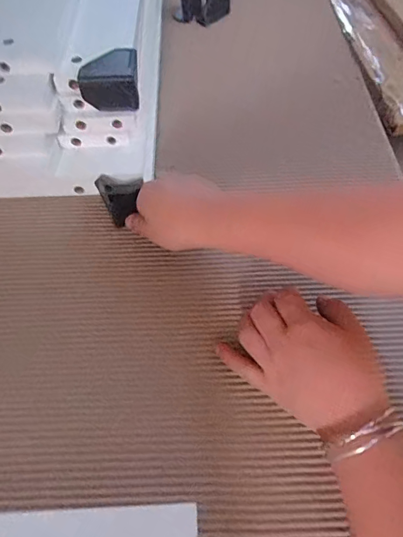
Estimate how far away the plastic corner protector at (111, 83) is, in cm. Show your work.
Opposite edges: (114, 49), (114, 111)
Real size ≈ 6.7 cm
Size in pixels = 111 - 49 = 62 px
Focal length ≈ 430 px
Distance from the camera = focal length × real size / size in pixels = 430 × 6.7 / 62 = 46.5 cm
